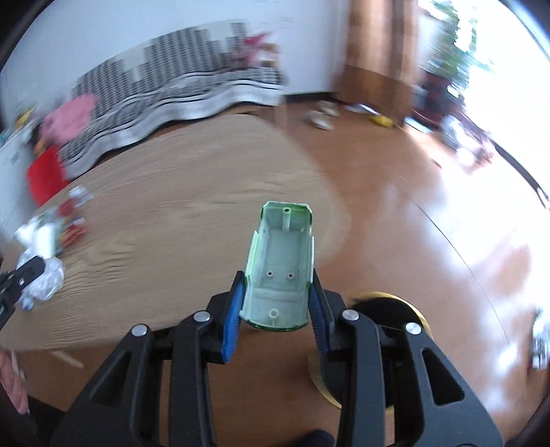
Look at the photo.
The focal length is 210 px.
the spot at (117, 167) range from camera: 42.1 cm
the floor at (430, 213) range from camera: 82.3 cm
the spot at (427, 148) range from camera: 124.6 cm
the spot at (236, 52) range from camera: 96.6 cm
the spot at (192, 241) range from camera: 25.0 cm
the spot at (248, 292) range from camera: 10.8 cm
